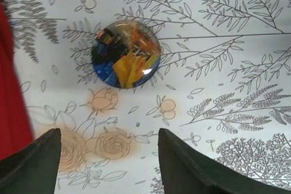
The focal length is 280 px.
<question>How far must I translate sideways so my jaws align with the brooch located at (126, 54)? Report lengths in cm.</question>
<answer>Close to 1.1 cm to the right.</answer>
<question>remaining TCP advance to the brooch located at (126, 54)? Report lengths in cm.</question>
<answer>Around 4.9 cm forward.</answer>
